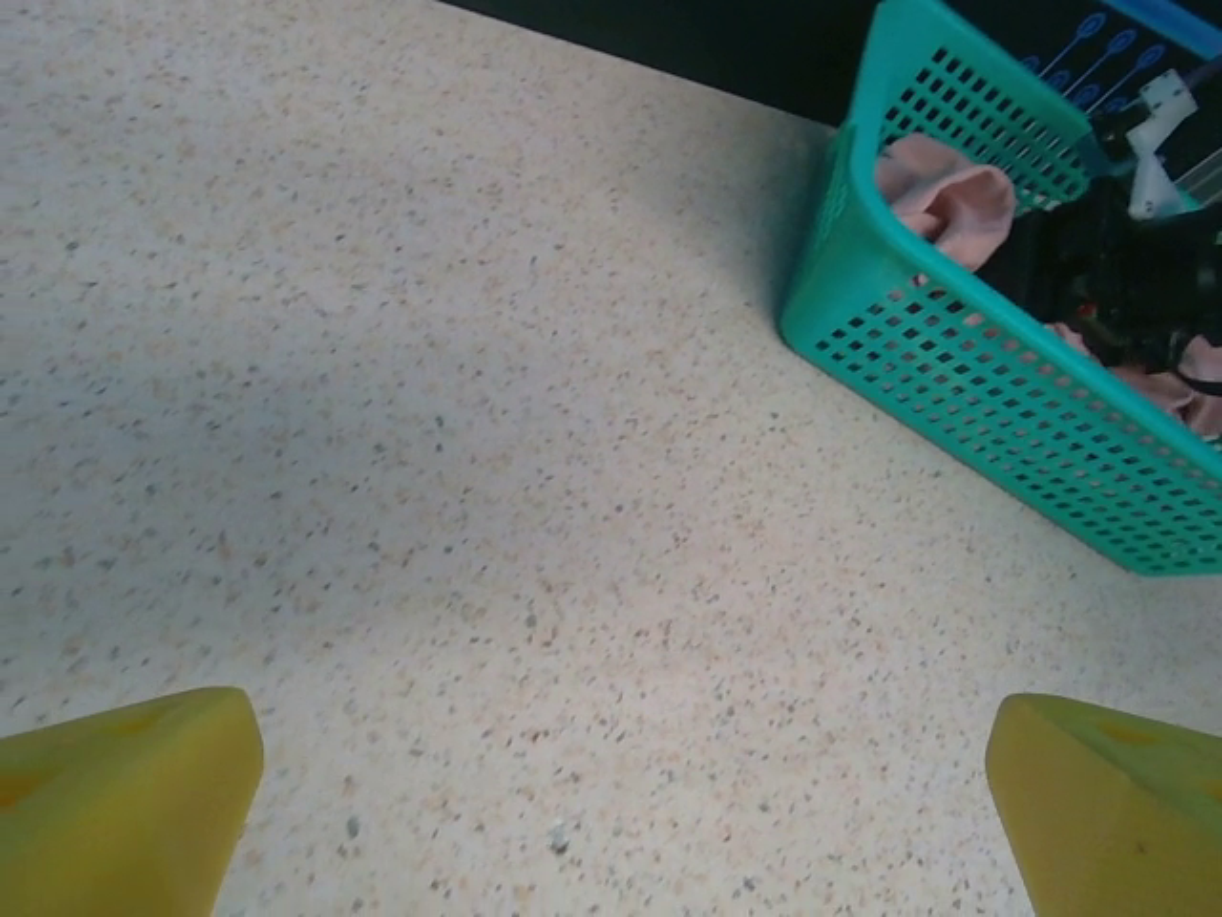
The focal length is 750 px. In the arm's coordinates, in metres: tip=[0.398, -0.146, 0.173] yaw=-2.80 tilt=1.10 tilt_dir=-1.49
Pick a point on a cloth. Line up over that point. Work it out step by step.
Cloth: at (957, 201)
Spot straight below the gripper: (376, 835)
Offset right in the picture ~ 0.229 m
Offset up in the picture ~ 0.305 m
Picture right, in the arm's axes = (cos(yaw), sin(yaw)) = (cos(-2.80), sin(-2.80)) = (-0.942, -0.335)
Picture up, in the arm's axes = (-sin(yaw), cos(yaw)) = (0.335, -0.942)
Move = offset right * picture right + offset up * picture up = 0.229 * (-0.942, -0.335) + 0.305 * (0.335, -0.942) = (-0.114, -0.364) m
Goal = tip + move = (0.398, -0.146) + (-0.114, -0.364) = (0.284, -0.510) m
Distance to move = sqrt((-0.114)**2 + (-0.364)**2) = 0.381 m
Lined up before the move (within 0.02 m)? 0.381 >= 0.02, so no
